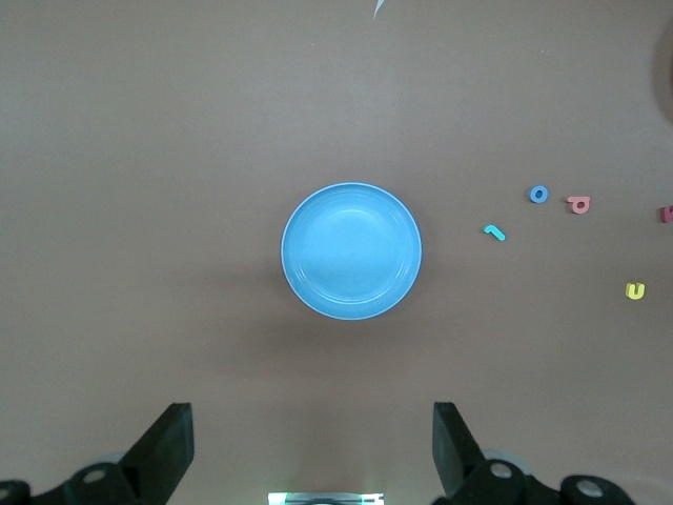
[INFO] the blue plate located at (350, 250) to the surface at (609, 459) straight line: 56.2 cm.
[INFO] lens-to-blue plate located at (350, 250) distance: 59.2 cm.
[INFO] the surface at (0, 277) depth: 59.8 cm.
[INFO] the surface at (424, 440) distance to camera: 66.3 cm.
